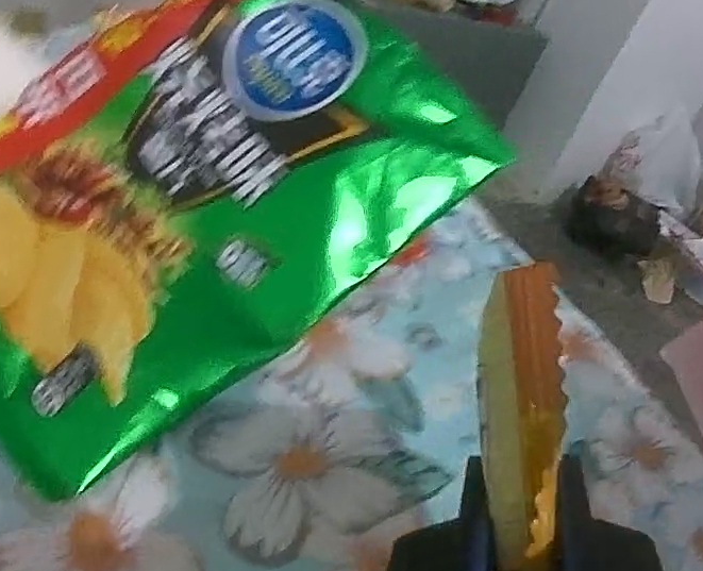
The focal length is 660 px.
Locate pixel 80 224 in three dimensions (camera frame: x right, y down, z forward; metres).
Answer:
(-0.101, -0.023, 0.227)

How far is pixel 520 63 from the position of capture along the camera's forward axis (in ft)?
4.670

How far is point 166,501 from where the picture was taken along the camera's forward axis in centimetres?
19.9

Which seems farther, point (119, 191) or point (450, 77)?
point (450, 77)

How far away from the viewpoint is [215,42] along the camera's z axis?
0.800 feet

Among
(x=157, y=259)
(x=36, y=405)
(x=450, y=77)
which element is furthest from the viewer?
(x=450, y=77)

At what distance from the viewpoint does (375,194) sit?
0.241m

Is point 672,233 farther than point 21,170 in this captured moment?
Yes

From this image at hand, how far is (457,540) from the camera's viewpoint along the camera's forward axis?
93 millimetres

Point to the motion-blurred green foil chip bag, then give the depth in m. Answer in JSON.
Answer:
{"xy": [215, 247], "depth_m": 0.231}

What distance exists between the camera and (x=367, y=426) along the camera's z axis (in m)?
0.251

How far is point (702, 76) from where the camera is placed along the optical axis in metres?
1.634

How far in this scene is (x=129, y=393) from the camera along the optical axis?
20.3 centimetres

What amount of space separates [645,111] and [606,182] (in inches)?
9.58

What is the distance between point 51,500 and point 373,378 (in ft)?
0.462

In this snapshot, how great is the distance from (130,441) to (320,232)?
0.322ft

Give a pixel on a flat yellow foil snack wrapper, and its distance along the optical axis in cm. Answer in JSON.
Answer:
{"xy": [523, 417], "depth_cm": 10.1}

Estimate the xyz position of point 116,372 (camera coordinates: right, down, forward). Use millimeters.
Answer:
(-78, 27, 205)

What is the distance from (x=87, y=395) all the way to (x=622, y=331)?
1290 mm
